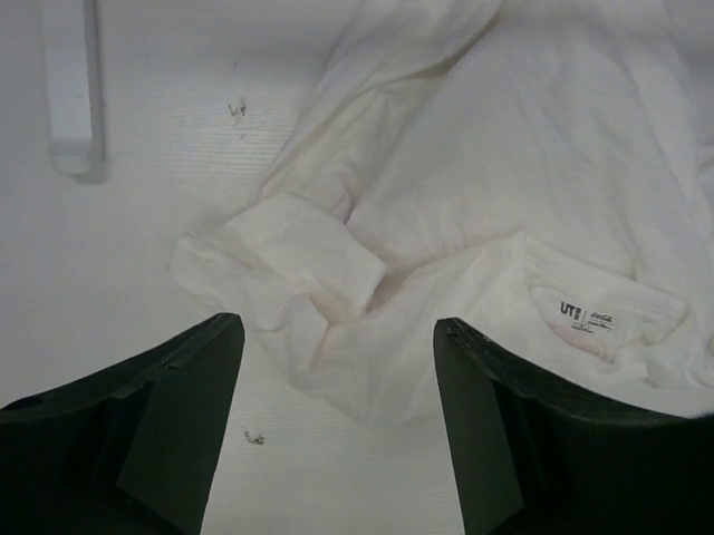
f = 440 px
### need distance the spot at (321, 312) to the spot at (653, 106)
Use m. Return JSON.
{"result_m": 0.309}

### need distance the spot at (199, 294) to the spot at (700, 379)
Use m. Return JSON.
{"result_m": 0.419}

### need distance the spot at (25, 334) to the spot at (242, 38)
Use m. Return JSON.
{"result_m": 0.293}

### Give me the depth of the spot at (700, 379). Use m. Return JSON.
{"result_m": 0.368}

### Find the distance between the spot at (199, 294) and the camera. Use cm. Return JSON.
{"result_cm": 32.1}

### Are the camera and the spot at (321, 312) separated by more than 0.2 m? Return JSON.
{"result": true}

